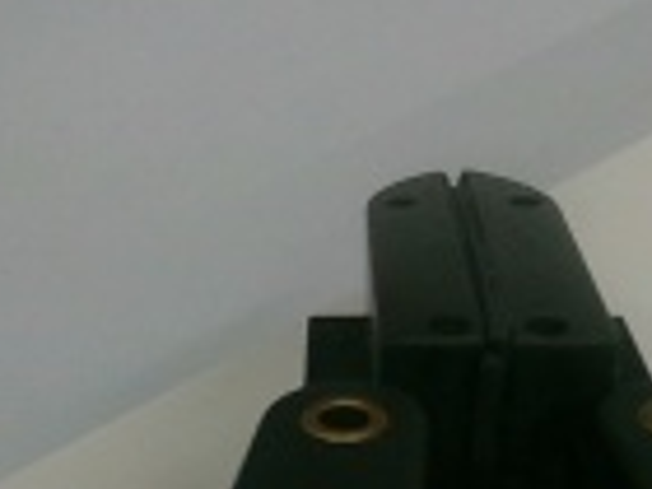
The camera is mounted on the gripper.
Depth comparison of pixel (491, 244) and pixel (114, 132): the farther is pixel (114, 132).
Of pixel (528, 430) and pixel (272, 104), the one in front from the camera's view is pixel (528, 430).
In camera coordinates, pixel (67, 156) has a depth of 0.17 m.
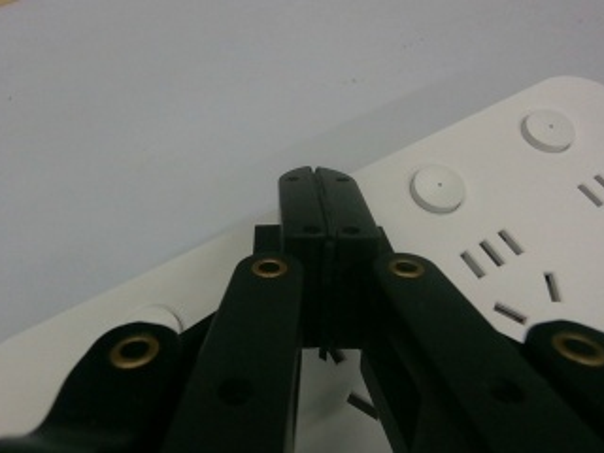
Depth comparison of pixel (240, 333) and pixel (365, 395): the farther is pixel (365, 395).
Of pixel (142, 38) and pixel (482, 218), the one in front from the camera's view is pixel (482, 218).
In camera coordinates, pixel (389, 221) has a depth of 0.11 m.
